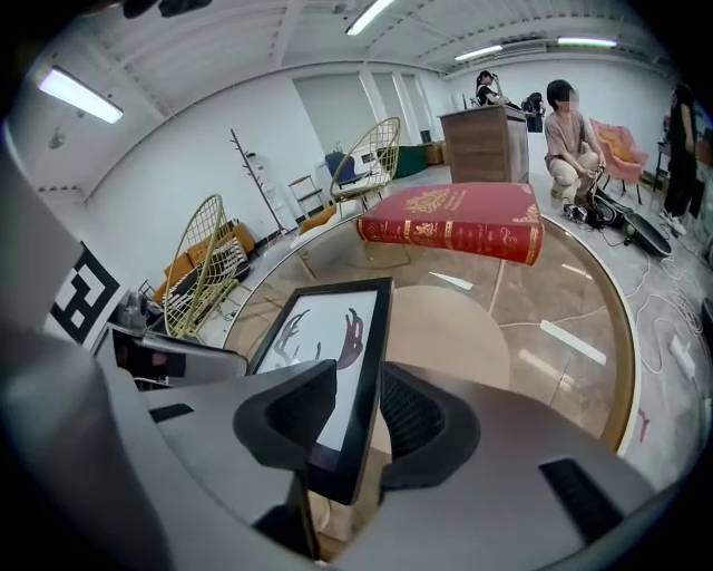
Prompt: Tell me the distance from the viewpoint to the spot at pixel (286, 156). Tell me briefly.
Response: Close to 2.4 meters.

Prompt: Distance of the red book at (452, 221) relative to the spot at pixel (445, 168)? Tell me briefly.
Response: Roughly 3.6 meters.

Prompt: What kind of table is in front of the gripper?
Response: It is a round, glass-topped table with a gold-coloured rim.

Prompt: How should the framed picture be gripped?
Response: Gently, by the frame's edge

Prompt: Of the two, the red book at (452, 221) and the spot at pixel (242, 232), which one is farther back? Answer in a sentence.
Response: That's the spot at pixel (242, 232).

Prompt: what's the real distance the spot at pixel (319, 183) to the spot at pixel (241, 233)
Tell me briefly.
Response: Straight line: 1.7 meters.

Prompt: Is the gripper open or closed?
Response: Partly open

